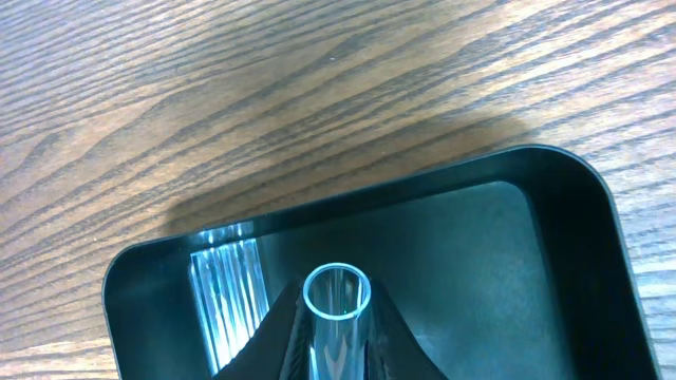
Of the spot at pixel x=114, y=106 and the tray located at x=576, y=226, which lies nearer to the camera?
the tray located at x=576, y=226

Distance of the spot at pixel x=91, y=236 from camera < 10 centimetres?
no

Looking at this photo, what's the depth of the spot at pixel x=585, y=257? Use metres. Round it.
0.12 metres

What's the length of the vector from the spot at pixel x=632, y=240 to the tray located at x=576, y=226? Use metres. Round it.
0.04 metres

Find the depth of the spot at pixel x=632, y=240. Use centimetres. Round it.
14 centimetres

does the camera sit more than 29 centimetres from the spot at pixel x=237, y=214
no

